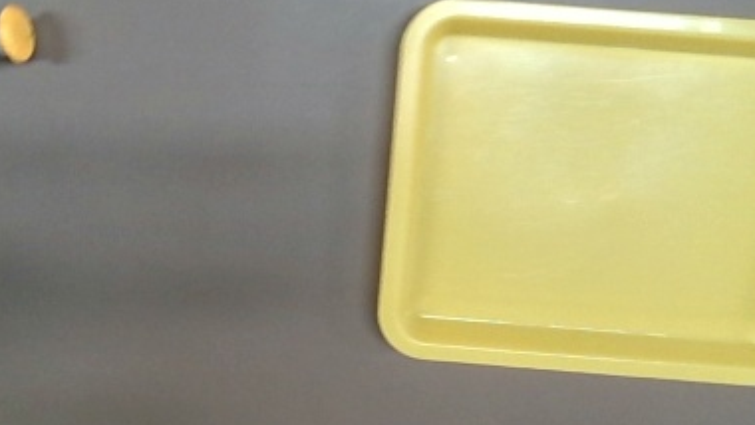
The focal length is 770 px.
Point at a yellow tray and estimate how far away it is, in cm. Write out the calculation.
Location: (628, 342)
Endpoints: (617, 373), (648, 13)
Size in pixels = sqrt((648 - 617)^2 + (373 - 13)^2) = 361 px
Real size: about 26.3 cm
Depth = focal length * real size / size in pixels = 770 * 26.3 / 361 = 56.1 cm
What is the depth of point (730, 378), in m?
0.581
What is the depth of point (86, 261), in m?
0.607
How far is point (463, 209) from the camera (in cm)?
58.3
